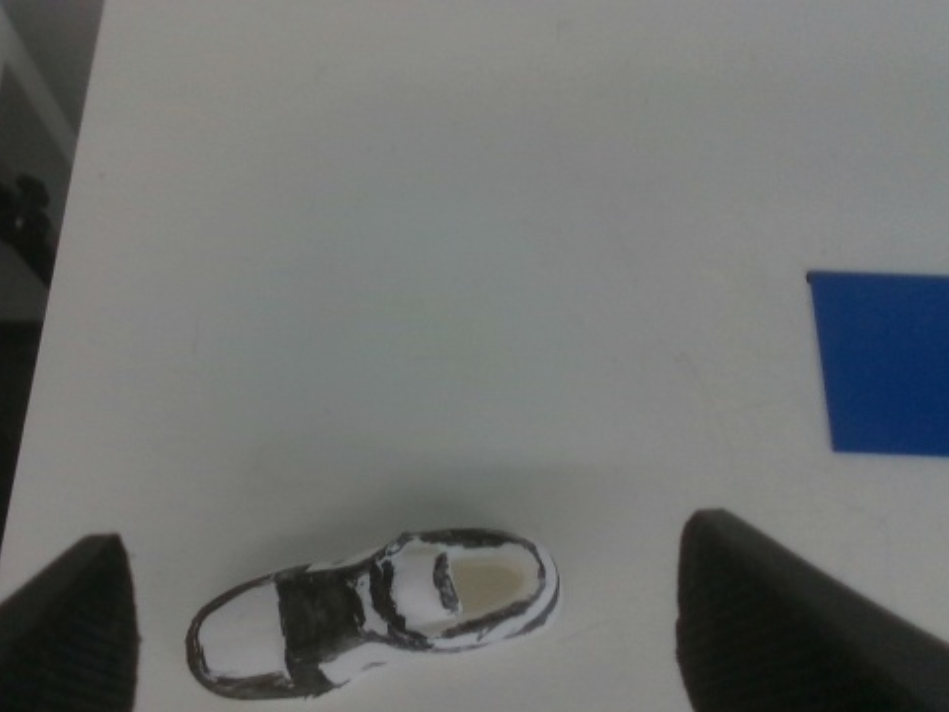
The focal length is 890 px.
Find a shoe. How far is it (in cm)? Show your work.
Location: (453, 590)
Edges: (191, 664), (549, 560)
Span in pixels = √((549 - 191)² + (664 - 560)²) = 373 px
Real span ≈ 16.0 cm
Depth = focal length · real span / span in pixels = 890 · 16.0 / 373 = 38.2 cm
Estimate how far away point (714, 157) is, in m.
0.516
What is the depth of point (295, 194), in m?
0.521
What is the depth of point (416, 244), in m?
0.503
